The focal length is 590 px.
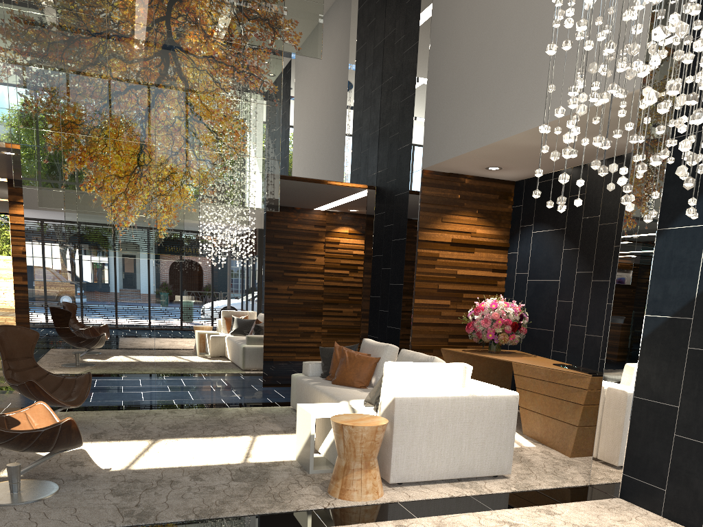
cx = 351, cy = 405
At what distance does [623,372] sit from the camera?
418 centimetres

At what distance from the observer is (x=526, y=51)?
509cm

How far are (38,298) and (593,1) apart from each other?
263 inches

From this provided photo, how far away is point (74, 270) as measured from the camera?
7.07m

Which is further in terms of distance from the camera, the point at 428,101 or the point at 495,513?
the point at 428,101

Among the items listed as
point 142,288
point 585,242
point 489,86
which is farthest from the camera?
point 142,288

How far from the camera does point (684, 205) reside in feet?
12.1

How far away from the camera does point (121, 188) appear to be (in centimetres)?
625

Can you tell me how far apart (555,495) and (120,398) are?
5025 millimetres

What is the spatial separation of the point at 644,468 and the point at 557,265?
3.33 meters

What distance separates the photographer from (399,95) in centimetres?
743

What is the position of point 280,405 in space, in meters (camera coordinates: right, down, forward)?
(-0.84, 0.00, 6.96)

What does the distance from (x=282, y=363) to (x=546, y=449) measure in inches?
248

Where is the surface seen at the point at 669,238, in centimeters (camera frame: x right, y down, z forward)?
(204, -108, 380)

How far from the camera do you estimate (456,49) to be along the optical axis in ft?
20.1

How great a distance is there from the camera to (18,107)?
5800mm

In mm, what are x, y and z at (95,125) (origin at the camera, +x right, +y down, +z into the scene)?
(-2624, -2864, 6057)

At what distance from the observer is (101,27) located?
5913 millimetres

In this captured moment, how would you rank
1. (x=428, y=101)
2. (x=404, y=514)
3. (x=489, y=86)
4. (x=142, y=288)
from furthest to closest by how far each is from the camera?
(x=142, y=288) → (x=428, y=101) → (x=489, y=86) → (x=404, y=514)

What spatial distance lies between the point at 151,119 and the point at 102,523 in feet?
15.5

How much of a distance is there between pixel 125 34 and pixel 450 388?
196 inches

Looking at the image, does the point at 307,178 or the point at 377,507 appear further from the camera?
the point at 307,178
